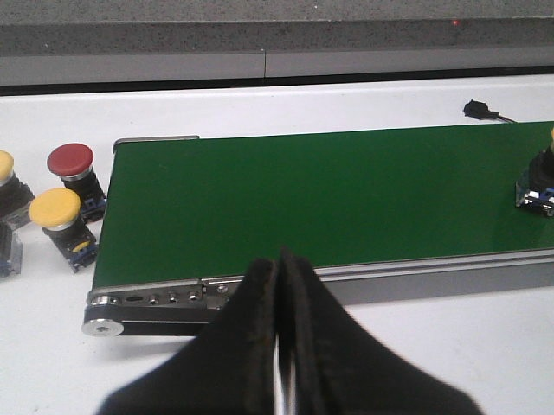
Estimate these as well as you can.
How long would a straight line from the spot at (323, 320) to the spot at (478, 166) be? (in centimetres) 36.8 centimetres
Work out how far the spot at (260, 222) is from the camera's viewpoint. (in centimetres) 34.9 centimetres
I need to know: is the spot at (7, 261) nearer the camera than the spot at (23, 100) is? Yes
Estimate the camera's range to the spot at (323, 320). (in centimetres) 8.2 centimetres
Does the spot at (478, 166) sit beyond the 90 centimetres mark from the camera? No
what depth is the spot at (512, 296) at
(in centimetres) 39.2 centimetres
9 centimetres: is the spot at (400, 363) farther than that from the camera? No
